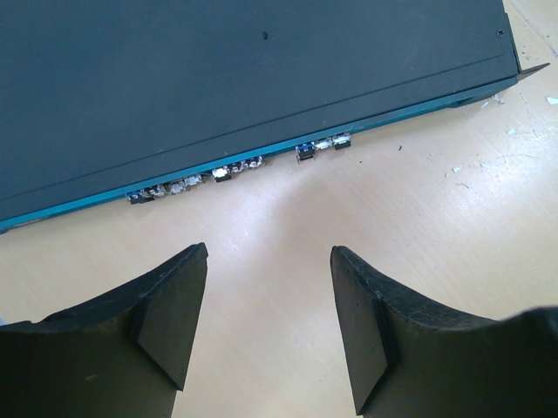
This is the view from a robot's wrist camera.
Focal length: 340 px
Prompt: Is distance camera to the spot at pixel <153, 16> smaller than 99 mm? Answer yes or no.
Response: no

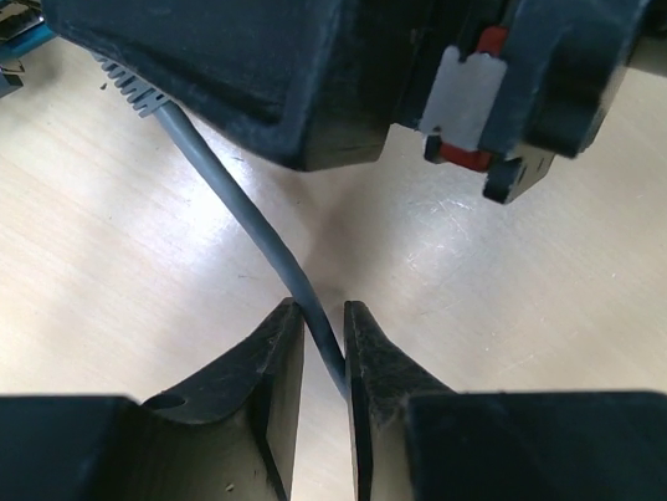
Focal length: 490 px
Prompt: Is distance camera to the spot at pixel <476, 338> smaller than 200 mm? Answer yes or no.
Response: yes

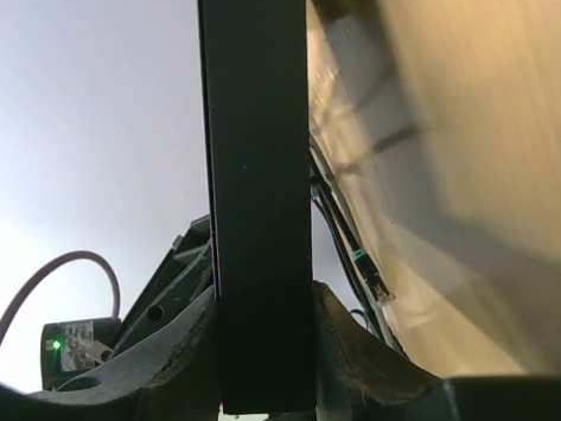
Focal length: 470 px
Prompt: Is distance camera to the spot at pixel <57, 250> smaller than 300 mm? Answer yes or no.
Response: no

